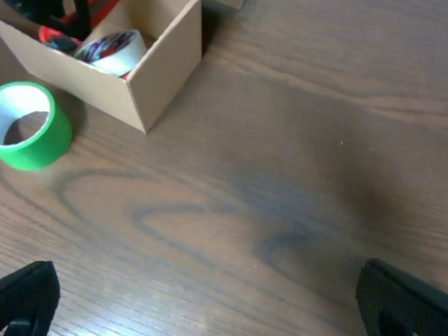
Prompt: Nudging the green tape roll seen at x=18, y=98 so it sits nearer the image's vertical centre line means moving it which way, right or left?
a: right
b: left
Response: a

Prompt: As seen from the camera, a string stretched from the gripper to the green tape roll seen at x=18, y=98 would run in which direction, left or right?
a: left
b: right
Response: a

